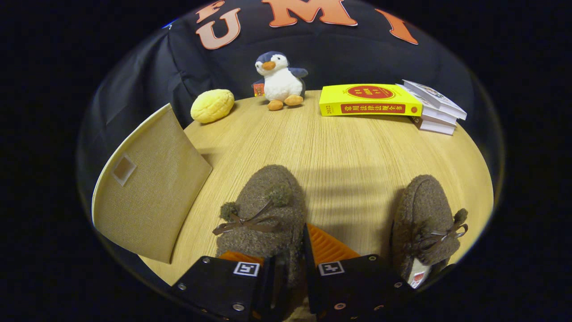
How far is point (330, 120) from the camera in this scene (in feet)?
1.062

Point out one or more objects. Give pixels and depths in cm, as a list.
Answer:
- table (348, 147): 25.3 cm

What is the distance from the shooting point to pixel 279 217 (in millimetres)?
119

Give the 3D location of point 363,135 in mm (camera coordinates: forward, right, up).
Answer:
(267, 148, 73)

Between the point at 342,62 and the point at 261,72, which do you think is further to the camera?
the point at 342,62

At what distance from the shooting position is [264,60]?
1.008ft

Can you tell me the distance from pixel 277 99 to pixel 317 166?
289 millimetres

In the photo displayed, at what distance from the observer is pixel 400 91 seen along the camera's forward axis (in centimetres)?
27.1

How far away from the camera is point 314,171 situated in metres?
0.232

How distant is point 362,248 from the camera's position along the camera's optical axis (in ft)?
0.445

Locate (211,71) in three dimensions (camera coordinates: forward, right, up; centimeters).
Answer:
(60.0, -47.6, 66.1)

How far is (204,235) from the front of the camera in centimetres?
18.2

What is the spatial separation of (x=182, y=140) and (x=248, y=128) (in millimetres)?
202

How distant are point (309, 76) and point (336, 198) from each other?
0.593m

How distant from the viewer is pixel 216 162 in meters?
0.299

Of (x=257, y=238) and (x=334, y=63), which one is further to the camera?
(x=334, y=63)

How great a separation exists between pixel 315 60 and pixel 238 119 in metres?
0.424

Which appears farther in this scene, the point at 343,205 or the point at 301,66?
the point at 301,66
